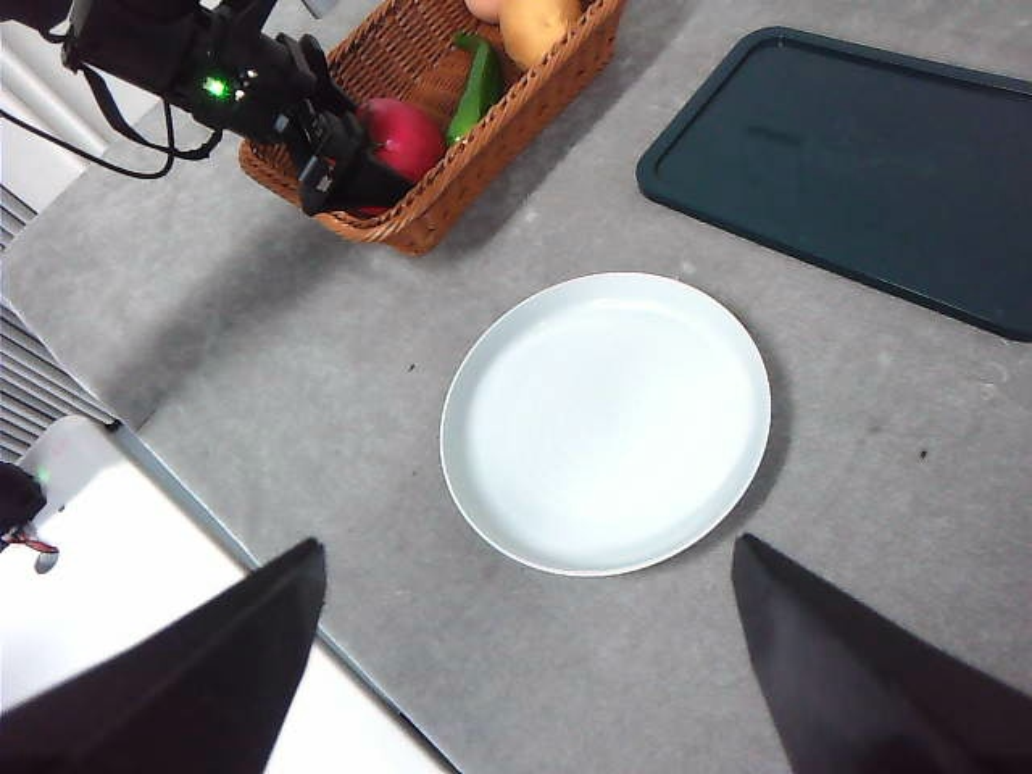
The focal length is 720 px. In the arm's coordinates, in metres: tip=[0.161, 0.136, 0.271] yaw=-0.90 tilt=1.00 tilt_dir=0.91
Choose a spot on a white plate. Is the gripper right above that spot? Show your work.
White plate: at (605, 420)
Going straight down, the gripper lands at: (721, 753)
Offset right in the picture ≈ -0.038 m
Offset up in the picture ≈ 0.167 m
Picture right, in the arm's axes = (cos(yaw), sin(yaw)) = (cos(-0.90), sin(-0.90)) = (0.622, -0.783)
Picture up, in the arm's axes = (-sin(yaw), cos(yaw)) = (0.783, 0.622)
Move = offset right × picture right + offset up × picture up = -0.038 × (0.622, -0.783) + 0.167 × (0.783, 0.622) = (0.107, 0.134) m
Target = tip + move = (0.161, 0.136) + (0.107, 0.134) = (0.268, 0.270) m
Distance to move = √(0.107² + 0.134²) = 0.171 m
Lined up (within 0.02 m)? 0.171 ≥ 0.02, so no
